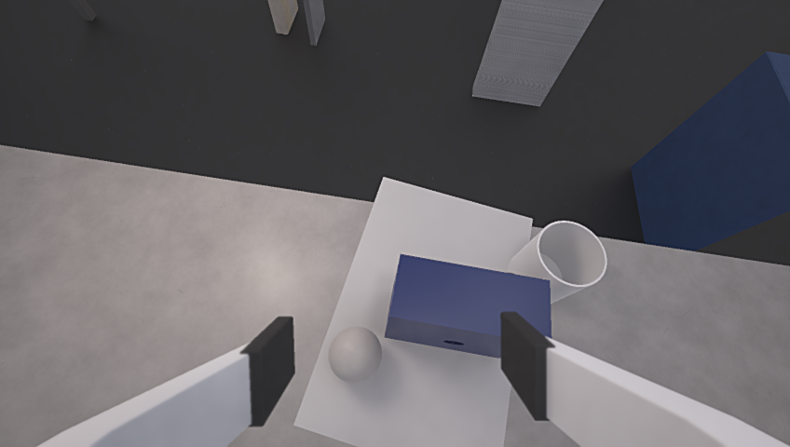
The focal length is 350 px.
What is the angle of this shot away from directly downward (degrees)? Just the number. 26
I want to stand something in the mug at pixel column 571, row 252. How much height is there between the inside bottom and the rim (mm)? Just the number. 113
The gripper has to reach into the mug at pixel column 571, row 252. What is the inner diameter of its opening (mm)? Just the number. 89
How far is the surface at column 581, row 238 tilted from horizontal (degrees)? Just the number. 90
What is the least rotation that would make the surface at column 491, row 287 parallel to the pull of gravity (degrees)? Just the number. 90
